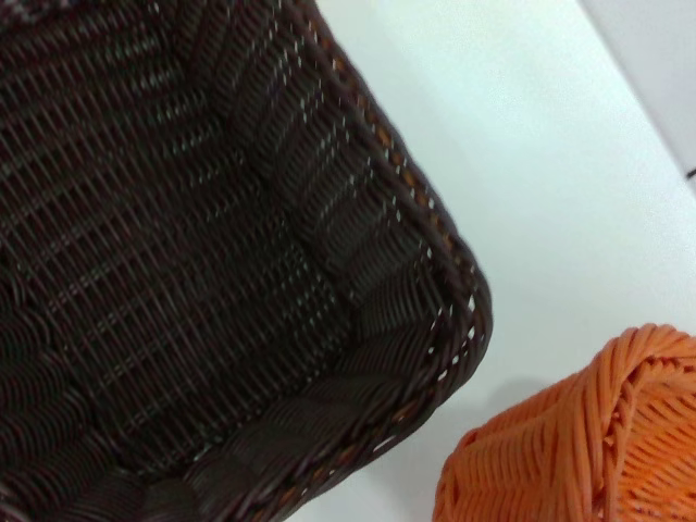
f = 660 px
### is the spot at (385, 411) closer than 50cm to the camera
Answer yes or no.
yes

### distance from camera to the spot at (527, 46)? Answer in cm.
46.3

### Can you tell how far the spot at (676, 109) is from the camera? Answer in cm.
47.1

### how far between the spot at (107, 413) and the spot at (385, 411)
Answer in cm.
13.4

